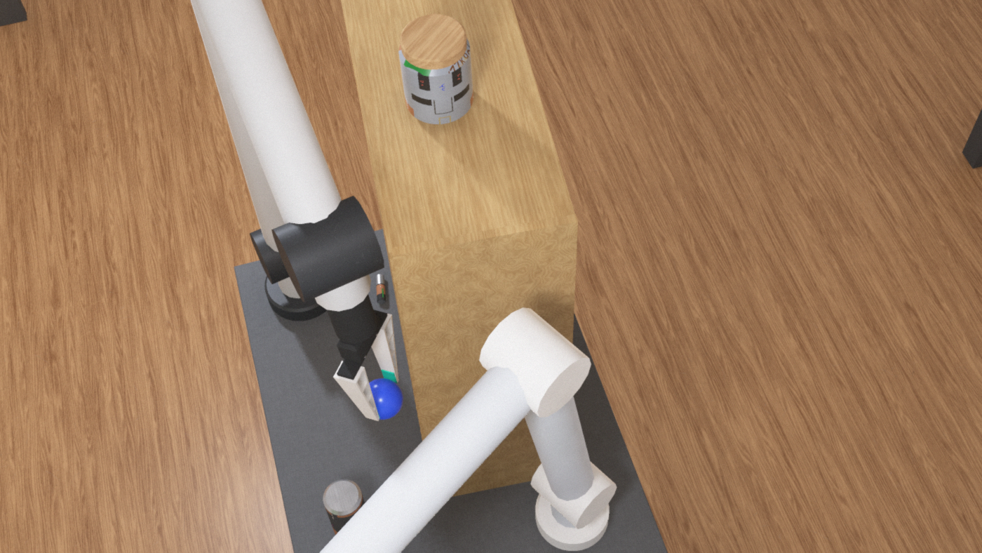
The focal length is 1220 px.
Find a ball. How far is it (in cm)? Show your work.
Pixel: (386, 397)
Edges: (382, 378), (393, 415)
Size in the image = √((393 − 382)² + (415 − 378)²) = 39 px
Actual size ≈ 4.9 cm
Depth = focal length × actual size ÷ size in the image = 1220 × 4.9 ÷ 39 = 153.3 cm
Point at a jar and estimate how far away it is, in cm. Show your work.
Pixel: (436, 69)
Edges: (432, 14), (439, 124)
Size in the image = √((439 − 432)² + (124 − 14)²) = 110 px
Actual size ≈ 12.0 cm
Depth = focal length × actual size ÷ size in the image = 1220 × 12.0 ÷ 110 = 133.1 cm
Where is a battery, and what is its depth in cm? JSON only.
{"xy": [380, 289], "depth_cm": 198.7}
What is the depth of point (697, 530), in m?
2.679
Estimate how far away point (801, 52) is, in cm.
345.3
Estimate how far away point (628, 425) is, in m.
2.825
